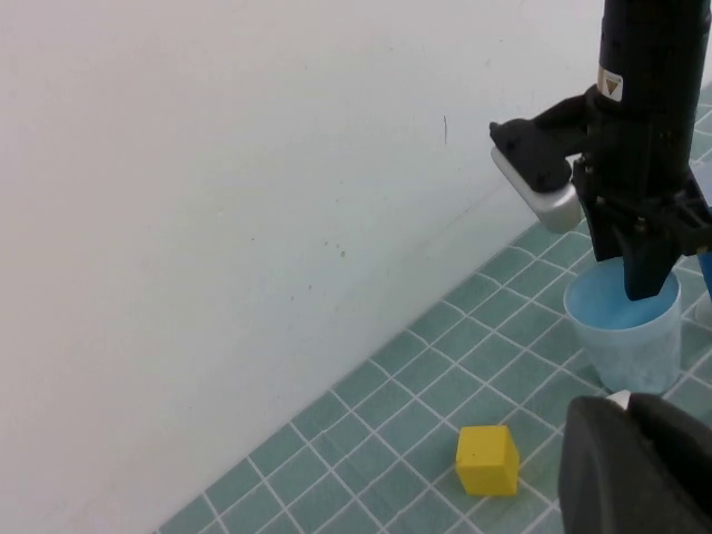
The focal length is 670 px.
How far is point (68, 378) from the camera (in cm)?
52.6
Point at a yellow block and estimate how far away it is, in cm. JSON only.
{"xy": [487, 455], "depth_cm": 48.3}
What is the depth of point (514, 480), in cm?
49.3
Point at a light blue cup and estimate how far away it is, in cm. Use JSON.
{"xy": [629, 338], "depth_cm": 46.6}
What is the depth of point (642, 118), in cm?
38.5
